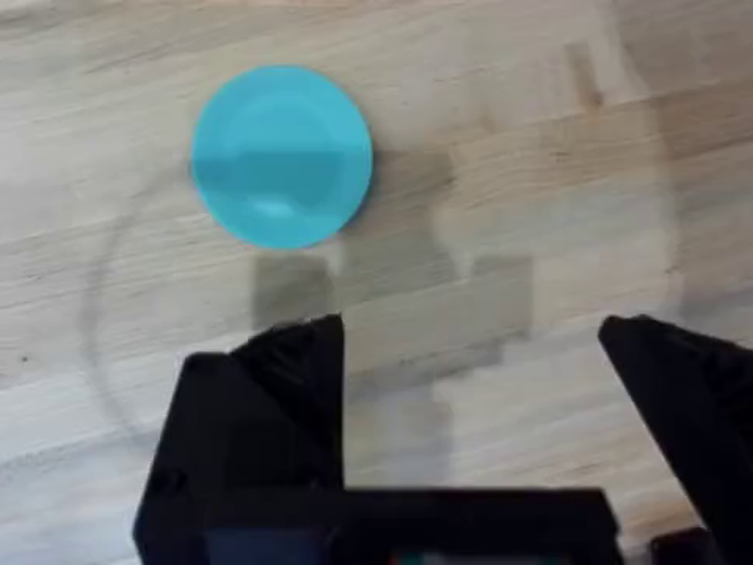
Operator: gripper aperture needed for the teal plate, in cm? Use a full sentence.
Robot: Side to side, the width of the teal plate is about 11.7 cm.
Operator: What's the distance to the teal plate from the camera position, in cm? Use a full sentence.
Robot: The teal plate is at a depth of 37.1 cm.
